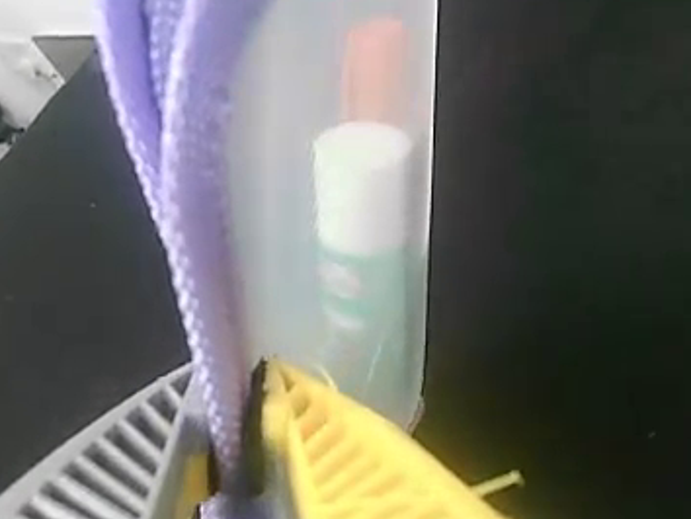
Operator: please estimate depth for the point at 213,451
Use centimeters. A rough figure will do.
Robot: 12 cm
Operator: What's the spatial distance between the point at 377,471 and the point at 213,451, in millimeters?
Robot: 28 mm
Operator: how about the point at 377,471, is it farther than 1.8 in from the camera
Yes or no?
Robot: yes
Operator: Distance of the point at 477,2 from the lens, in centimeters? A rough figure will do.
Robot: 41 cm
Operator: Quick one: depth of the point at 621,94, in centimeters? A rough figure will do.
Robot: 34 cm
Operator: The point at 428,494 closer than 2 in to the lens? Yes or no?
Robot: no
